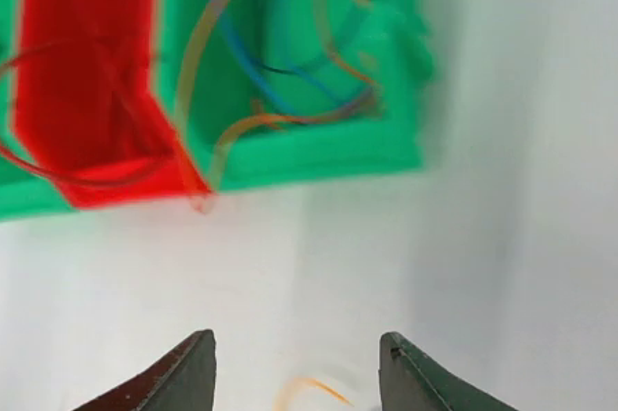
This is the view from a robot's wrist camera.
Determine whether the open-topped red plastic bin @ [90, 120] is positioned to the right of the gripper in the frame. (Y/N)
N.

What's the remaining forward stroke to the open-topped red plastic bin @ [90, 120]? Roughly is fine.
24 centimetres.

